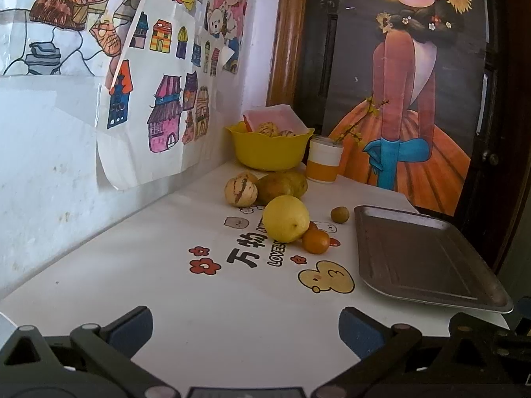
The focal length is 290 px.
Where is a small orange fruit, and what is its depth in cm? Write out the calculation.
Location: (316, 241)
Edges: (302, 241), (330, 241)
Apparent size = 330 - 302 = 28 px
True size: about 3.3 cm
Distance = focal length * true size / apparent size = 290 * 3.3 / 28 = 34.2 cm
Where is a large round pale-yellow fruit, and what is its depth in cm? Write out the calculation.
Location: (285, 214)
Edges: (265, 229), (307, 208)
Apparent size = sqrt((307 - 265)^2 + (229 - 208)^2) = 47 px
True size: about 5.5 cm
Distance = focal length * true size / apparent size = 290 * 5.5 / 47 = 33.9 cm
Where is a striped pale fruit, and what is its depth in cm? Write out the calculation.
Location: (239, 191)
Edges: (224, 191), (257, 191)
Apparent size = 257 - 224 = 33 px
True size: about 4.9 cm
Distance = focal length * true size / apparent size = 290 * 4.9 / 33 = 43.1 cm
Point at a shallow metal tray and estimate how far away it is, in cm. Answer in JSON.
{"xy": [412, 257], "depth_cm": 35.9}
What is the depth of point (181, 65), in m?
0.36
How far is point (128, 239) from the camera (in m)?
0.30
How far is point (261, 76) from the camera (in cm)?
72.5
